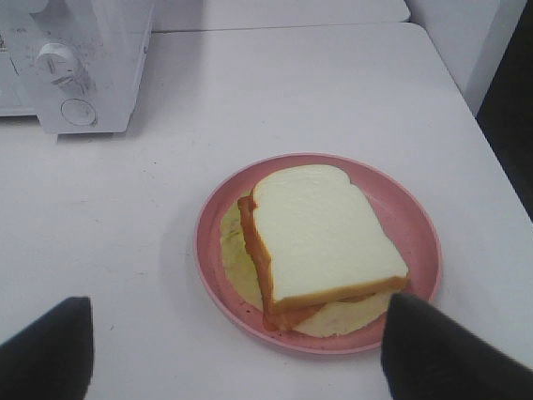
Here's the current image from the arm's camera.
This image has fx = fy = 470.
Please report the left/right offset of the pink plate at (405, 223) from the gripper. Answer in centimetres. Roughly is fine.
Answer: right: 16
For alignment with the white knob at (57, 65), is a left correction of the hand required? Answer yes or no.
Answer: Yes
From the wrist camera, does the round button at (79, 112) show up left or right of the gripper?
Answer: left
